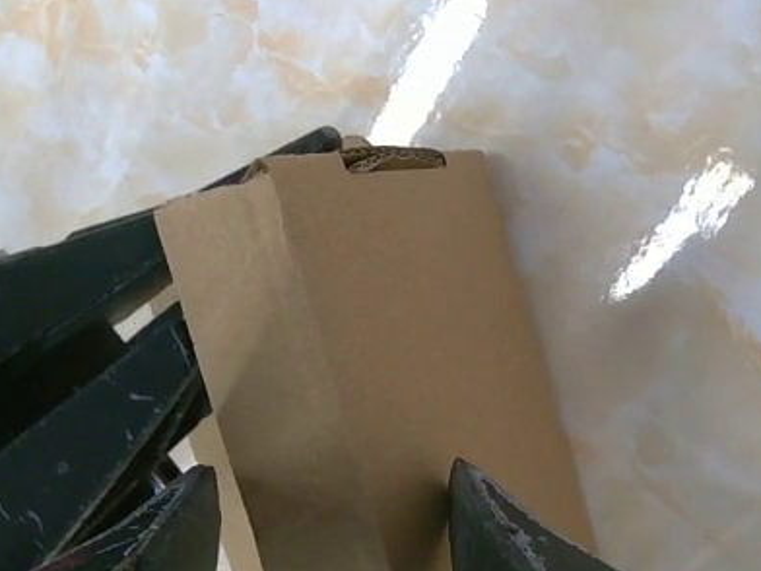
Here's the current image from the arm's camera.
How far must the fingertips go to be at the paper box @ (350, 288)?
roughly 0.038 metres
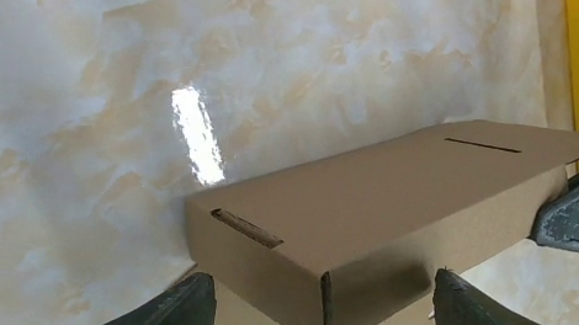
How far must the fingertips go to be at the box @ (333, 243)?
roughly 0.017 metres
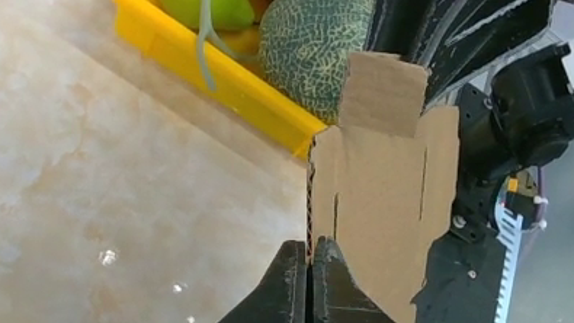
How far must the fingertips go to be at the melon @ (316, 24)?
roughly 0.309 metres
